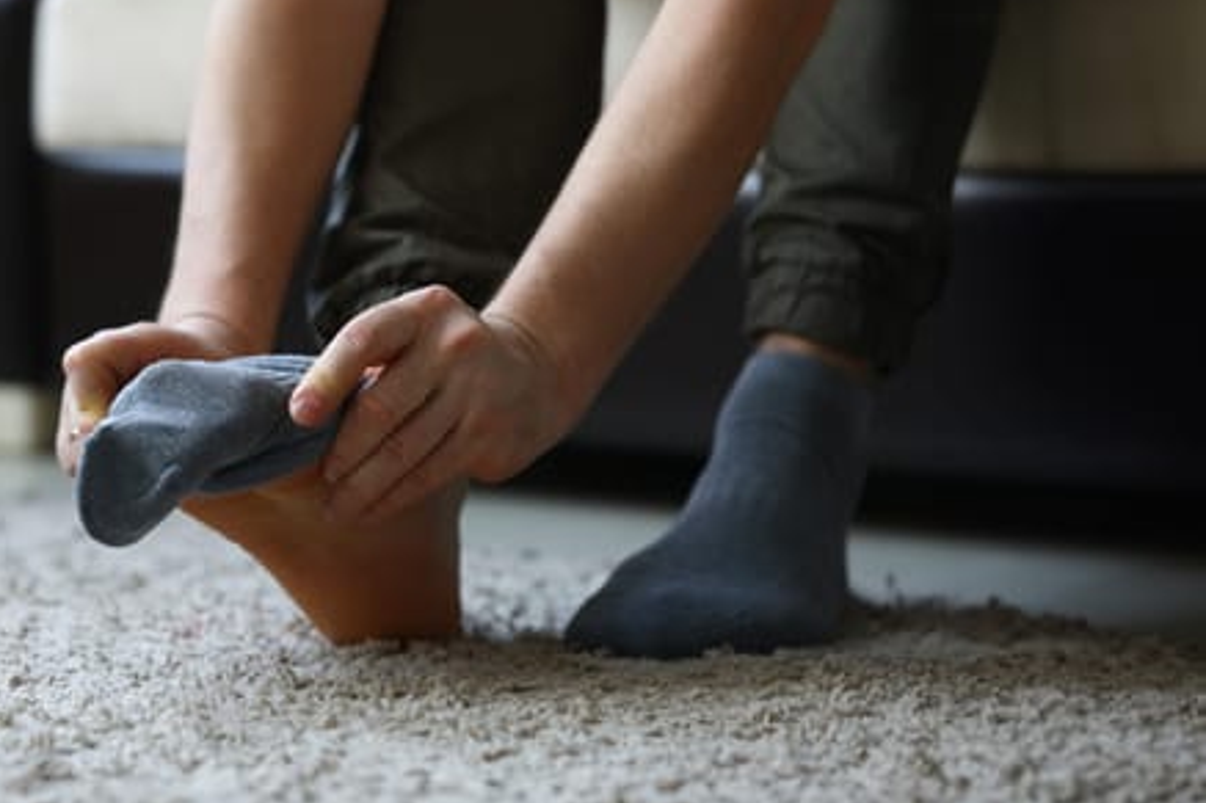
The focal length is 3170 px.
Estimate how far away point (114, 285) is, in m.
2.563
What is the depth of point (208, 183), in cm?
174.7
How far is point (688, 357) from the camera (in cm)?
228.1
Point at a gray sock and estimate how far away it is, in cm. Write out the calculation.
Location: (749, 525)
Edge pixels: (658, 655), (851, 379)
Apparent size = sqrt((851 - 658)**2 + (655 - 379)**2) = 337 px
True size ~ 18.5 cm
Depth = focal length * true size / apparent size = 3170 * 18.5 / 337 = 174.0 cm
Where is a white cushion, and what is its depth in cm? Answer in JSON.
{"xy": [122, 48], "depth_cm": 253.3}
